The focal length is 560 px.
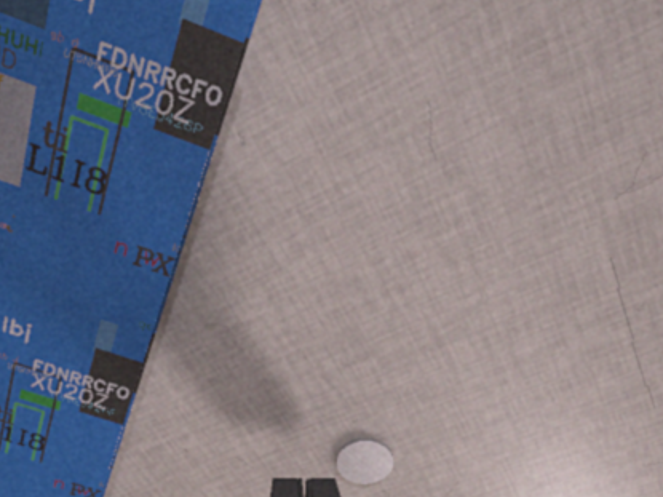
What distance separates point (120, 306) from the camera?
0.15 m

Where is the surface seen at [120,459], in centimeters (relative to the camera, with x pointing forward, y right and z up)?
(18.7, -7.4, -7.4)

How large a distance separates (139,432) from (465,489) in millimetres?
115

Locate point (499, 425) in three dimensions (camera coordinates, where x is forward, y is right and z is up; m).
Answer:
(0.187, 0.054, -0.059)

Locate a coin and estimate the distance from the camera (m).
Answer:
(365, 461), 0.189 m

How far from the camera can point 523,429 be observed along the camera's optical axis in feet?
0.62

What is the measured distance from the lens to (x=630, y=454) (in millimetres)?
194

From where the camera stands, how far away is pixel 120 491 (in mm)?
193

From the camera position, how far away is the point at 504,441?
19.0cm

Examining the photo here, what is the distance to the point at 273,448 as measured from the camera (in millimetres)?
188

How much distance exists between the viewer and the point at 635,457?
7.66 inches

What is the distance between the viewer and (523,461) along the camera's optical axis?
0.635 ft
